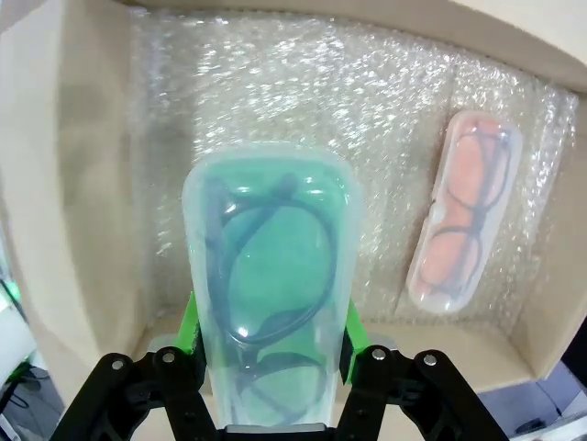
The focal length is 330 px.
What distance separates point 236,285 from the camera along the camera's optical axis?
0.106 m

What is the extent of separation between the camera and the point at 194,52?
0.644ft

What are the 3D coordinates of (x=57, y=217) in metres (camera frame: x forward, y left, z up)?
(0.144, 0.125, 0.005)

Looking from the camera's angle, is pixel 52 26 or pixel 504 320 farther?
pixel 504 320

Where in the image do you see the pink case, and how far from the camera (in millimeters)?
(463, 211), 227 millimeters

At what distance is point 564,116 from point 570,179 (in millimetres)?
53

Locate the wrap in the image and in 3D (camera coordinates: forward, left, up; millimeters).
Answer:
(303, 93), at (212, -6, 90)

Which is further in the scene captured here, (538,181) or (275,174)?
(538,181)

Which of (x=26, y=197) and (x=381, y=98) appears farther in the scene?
(x=381, y=98)

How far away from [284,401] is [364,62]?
8.09 inches

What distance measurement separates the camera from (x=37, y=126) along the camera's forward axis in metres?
0.130

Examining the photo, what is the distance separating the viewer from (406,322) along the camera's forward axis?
28.6cm

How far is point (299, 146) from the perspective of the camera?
0.743 feet

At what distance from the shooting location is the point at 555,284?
0.220m

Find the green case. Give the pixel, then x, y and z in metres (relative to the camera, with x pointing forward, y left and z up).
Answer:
[266,275], at (0.105, 0.009, -0.015)

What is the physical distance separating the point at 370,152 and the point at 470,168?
0.077 meters

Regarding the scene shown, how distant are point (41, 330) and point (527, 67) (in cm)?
55.9

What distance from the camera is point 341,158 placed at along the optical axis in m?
0.229

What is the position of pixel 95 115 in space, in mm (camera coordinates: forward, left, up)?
(153, 109, 61)

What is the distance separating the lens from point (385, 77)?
20.7 centimetres
